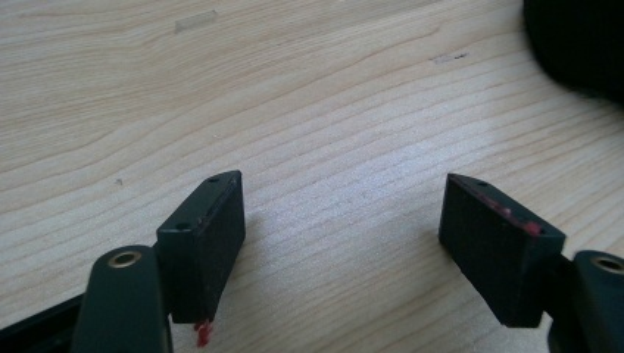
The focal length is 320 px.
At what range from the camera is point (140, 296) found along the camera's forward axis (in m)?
0.053

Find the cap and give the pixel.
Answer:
[582,44]

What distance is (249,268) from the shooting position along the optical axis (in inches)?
4.99

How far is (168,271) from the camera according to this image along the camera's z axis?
6.7 centimetres

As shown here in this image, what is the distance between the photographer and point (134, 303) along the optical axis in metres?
0.052

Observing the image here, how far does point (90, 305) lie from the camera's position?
0.170ft

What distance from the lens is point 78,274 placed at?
118 millimetres

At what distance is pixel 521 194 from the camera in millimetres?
149

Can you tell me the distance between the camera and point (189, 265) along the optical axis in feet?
0.219
